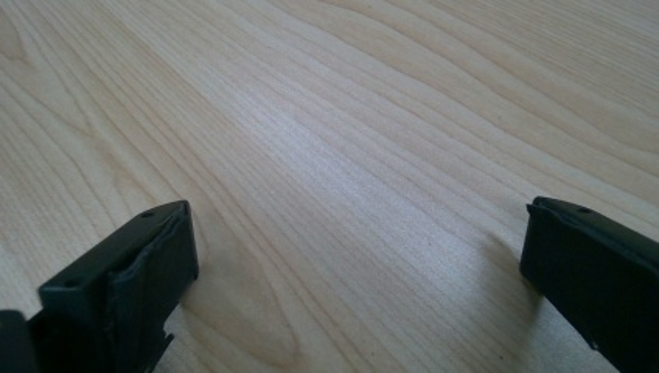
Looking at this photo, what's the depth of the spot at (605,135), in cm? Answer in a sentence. The spot at (605,135) sits 14.4 cm from the camera.
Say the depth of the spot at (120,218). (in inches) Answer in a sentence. From the lens, the spot at (120,218) is about 4.9 in away.
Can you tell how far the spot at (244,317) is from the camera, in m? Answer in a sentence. From the viewpoint of this photo, the spot at (244,317) is 0.112 m away.
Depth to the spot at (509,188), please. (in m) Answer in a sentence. Looking through the camera, the spot at (509,188) is about 0.133 m away.
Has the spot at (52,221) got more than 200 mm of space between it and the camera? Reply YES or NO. NO
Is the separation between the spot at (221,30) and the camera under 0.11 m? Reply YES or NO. NO
